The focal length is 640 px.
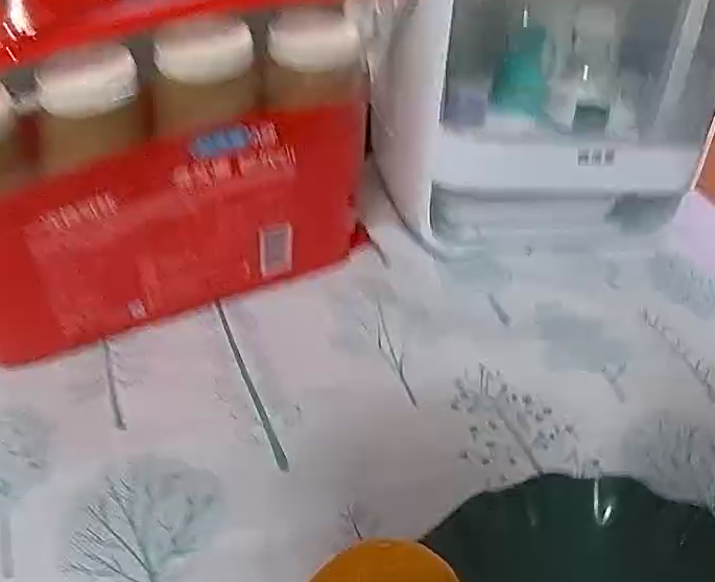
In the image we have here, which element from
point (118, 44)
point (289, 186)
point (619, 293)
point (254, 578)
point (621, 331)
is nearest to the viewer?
point (254, 578)

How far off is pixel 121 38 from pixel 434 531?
30.7 centimetres

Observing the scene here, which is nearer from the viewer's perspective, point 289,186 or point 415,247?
point 289,186

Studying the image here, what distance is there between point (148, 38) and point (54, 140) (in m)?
0.074

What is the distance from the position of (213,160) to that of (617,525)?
0.301 m

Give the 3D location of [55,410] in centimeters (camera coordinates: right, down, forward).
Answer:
(-19.3, 6.7, 37.3)

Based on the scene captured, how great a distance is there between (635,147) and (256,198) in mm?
271

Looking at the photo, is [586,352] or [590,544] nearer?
[590,544]

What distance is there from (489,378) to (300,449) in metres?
0.131

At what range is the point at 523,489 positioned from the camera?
0.311 m

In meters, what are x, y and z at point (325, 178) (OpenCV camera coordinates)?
(-0.021, -0.074, 0.412)

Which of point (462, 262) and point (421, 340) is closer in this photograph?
point (421, 340)

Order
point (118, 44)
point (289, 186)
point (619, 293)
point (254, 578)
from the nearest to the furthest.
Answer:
point (254, 578)
point (118, 44)
point (289, 186)
point (619, 293)

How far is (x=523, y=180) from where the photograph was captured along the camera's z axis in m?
0.439

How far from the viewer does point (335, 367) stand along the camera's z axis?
1.331ft

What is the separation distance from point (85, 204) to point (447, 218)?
26.2 centimetres

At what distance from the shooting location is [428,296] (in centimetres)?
46.3

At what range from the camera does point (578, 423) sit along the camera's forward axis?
378mm

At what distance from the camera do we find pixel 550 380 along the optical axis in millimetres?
405

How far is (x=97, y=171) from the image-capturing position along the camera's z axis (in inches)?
12.96

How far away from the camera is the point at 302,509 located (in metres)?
0.326

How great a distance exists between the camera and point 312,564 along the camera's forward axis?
0.988 ft

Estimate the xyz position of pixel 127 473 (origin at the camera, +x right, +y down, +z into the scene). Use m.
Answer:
(-0.132, 0.099, 0.339)
